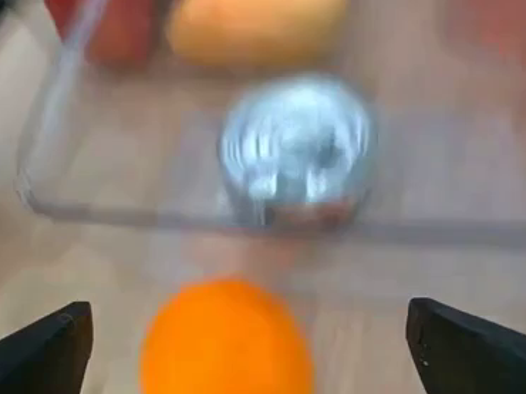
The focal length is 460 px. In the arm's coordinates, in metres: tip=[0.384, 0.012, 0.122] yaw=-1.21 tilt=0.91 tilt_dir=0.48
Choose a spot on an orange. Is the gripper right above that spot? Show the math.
Orange: pixel (225, 366)
Where the gripper would land: (266, 390)
Gap right in the picture ~ -0.015 m
Gap up in the picture ~ 0.009 m
Picture right, in the arm's axes = (cos(yaw), sin(yaw)) = (cos(-1.21), sin(-1.21)) = (0.353, -0.936)
Picture up, in the arm's axes = (-sin(yaw), cos(yaw)) = (0.936, 0.353)
Move = gap right * picture right + gap up * picture up = -0.015 * (0.353, -0.936) + 0.009 * (0.936, 0.353) = (0.003, 0.017) m
New position = tip + move = (0.384, 0.012) + (0.003, 0.017) = (0.387, 0.029) m
Distance to move = sqrt(0.003**2 + 0.017**2) = 0.017 m
Lined up (within 0.02 m)? 0.017 < 0.02, so yes
